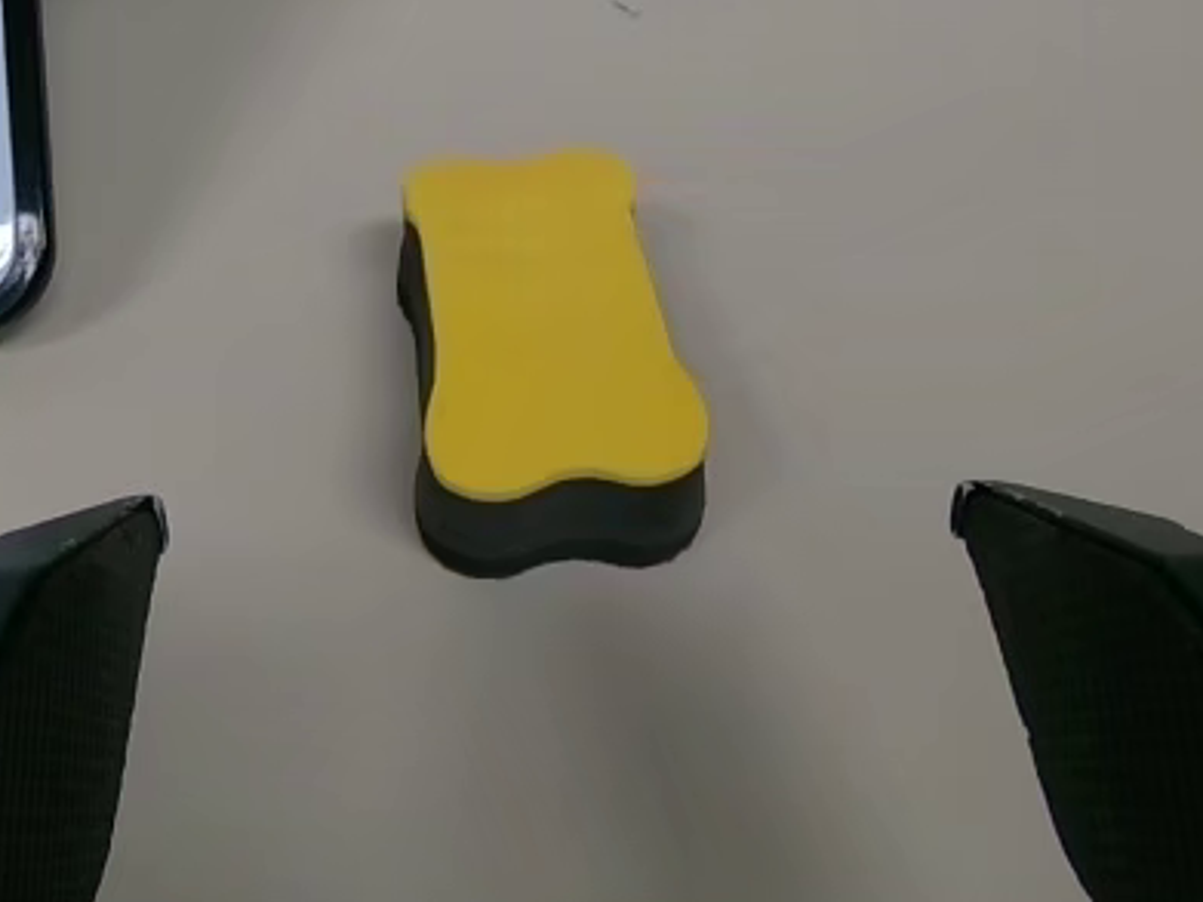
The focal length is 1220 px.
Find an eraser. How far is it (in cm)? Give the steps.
Position in the image: (549, 352)
Opposite edges: (420, 373), (677, 352)
Size in pixels = √((677 − 420)² + (373 − 352)²) = 258 px
Real size ≈ 3.4 cm
Distance = focal length × real size / size in pixels = 1220 × 3.4 / 258 = 16.1 cm
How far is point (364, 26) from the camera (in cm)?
22.3
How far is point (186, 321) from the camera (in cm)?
19.0
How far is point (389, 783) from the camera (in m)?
0.144
